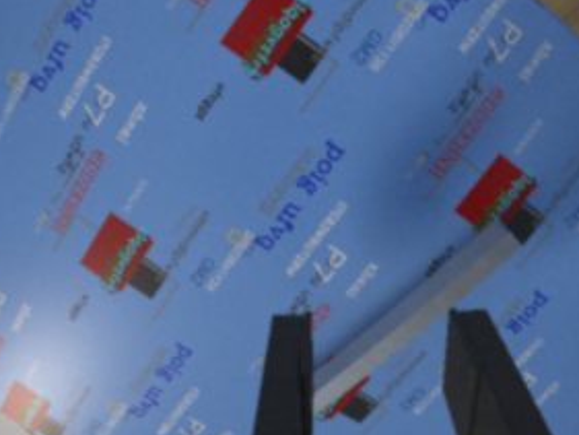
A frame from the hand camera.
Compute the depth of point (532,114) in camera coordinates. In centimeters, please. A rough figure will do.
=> 12 cm
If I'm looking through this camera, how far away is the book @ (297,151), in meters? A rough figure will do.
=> 0.12 m
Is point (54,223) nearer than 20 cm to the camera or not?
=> yes
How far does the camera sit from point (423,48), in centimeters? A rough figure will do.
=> 12 cm
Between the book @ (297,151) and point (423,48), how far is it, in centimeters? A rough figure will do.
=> 3 cm
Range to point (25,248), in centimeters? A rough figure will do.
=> 14 cm
